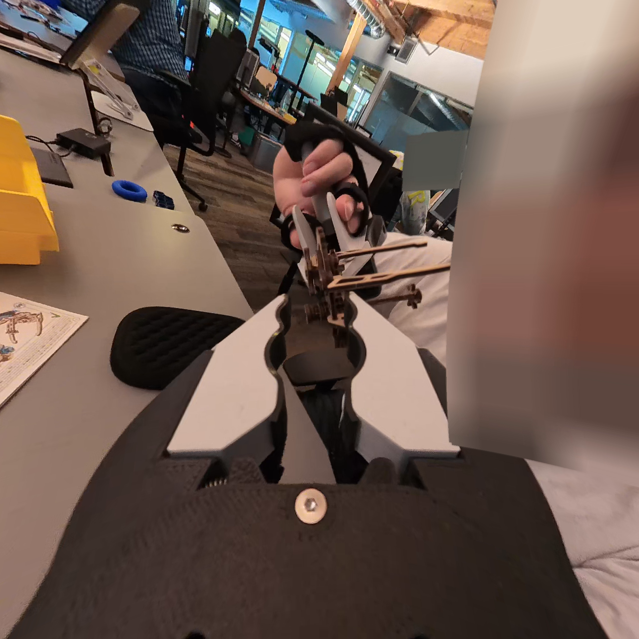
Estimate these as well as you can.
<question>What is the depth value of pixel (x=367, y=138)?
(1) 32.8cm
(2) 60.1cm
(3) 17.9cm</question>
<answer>2</answer>
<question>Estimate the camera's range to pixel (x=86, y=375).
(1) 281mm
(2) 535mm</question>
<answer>1</answer>
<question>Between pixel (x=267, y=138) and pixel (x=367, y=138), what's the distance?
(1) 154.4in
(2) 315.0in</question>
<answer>1</answer>
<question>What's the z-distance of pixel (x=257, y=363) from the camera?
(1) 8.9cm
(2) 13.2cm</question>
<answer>1</answer>
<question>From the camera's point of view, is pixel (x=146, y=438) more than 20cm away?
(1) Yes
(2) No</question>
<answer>2</answer>
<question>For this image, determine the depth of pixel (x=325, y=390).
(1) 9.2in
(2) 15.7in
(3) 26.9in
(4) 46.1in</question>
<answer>3</answer>
